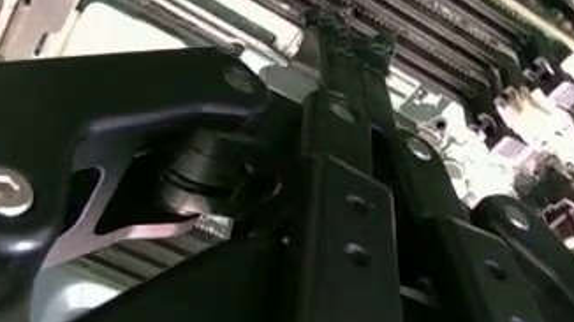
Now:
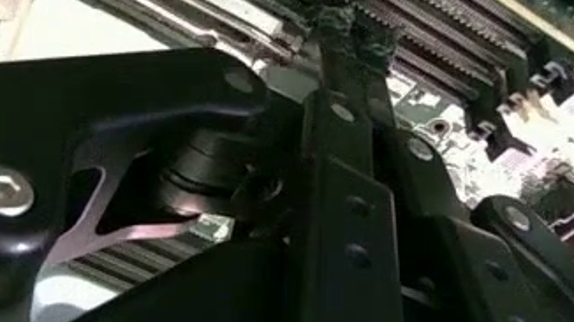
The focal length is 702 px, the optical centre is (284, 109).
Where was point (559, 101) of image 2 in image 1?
[547, 92]
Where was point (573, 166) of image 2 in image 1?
[560, 158]
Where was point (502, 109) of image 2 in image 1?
[498, 102]
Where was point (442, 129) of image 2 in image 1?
[443, 126]
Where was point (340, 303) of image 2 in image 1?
on the gripper
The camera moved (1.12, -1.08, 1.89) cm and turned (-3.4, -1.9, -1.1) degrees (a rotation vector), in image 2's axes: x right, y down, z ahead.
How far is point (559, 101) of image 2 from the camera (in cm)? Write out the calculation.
Same point in image 1: (547, 92)
Lens distortion: small
Without the rotation = (547, 92) rotated by (3.4, 1.9, 1.1) degrees = (575, 55)
Parallax in y = 55 - 101 = -46 px
Pixels from centre = 55 - 109 = -54 px
Depth = (focal length * move down - pixels from centre * move ahead) / parallax = (702 * (-1.08) - (-54) * 1.89) / (-46) = (-758.16 - (-102.06)) / (-46) = -656.1 / (-46) = 14.3 cm
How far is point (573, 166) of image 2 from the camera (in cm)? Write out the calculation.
Same point in image 1: (560, 158)
Lens distortion: small
Without the rotation = (560, 158) rotated by (3.4, 1.9, 1.1) degrees = (586, 122)
Parallax in y = 122 - 166 = -44 px
Pixels from centre = 122 - 109 = 13 px
Depth = (focal length * move down - pixels from centre * move ahead) / parallax = (702 * (-1.08) - 13 * 1.89) / (-44) = (-758.16 - 24.57) / (-44) = -782.73 / (-44) = 17.8 cm
